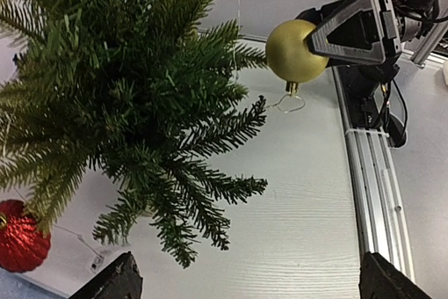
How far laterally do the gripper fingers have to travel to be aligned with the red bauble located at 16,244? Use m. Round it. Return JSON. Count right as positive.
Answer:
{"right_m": -0.17}
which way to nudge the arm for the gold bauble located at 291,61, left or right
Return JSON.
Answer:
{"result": "right"}
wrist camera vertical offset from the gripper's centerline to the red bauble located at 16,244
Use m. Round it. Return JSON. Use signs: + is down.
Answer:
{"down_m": 0.06}
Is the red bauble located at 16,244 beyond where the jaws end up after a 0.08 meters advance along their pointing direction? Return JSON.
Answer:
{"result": false}
